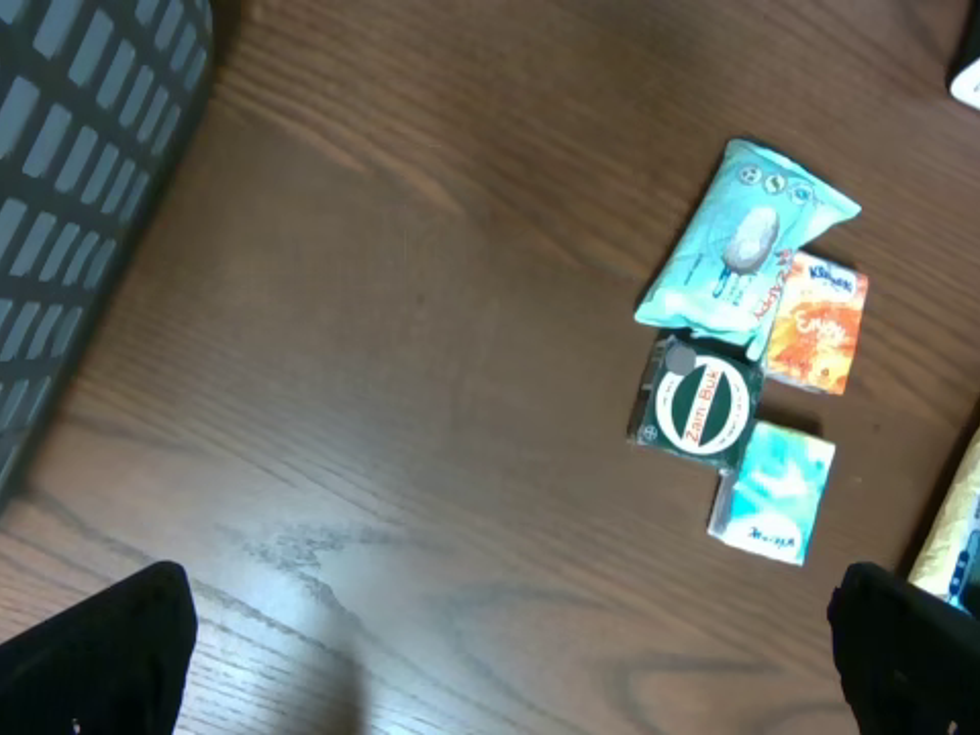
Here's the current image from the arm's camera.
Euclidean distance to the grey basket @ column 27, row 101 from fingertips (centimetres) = 22.3
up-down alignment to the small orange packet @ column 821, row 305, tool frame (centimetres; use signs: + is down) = 6.3
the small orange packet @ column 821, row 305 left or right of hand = right
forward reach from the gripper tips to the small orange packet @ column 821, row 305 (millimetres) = 287
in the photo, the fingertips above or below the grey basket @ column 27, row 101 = below
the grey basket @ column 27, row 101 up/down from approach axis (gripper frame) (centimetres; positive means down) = -5.7
